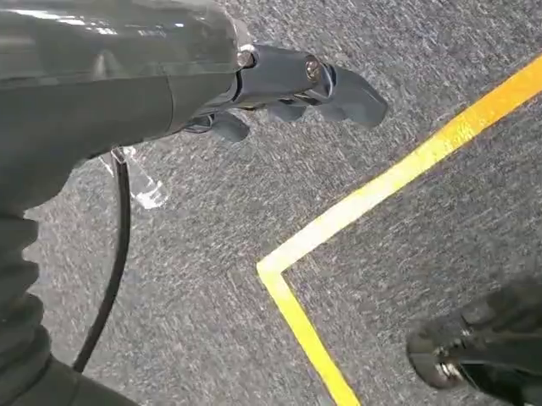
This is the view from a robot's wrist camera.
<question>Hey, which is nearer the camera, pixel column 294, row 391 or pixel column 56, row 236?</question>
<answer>Pixel column 294, row 391.</answer>
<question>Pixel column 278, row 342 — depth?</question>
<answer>Roughly 50.1 cm.</answer>
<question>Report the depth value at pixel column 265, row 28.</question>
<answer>Roughly 50.6 cm.</answer>
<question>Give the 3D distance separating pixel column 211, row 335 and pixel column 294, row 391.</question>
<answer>Roughly 14.6 cm.</answer>
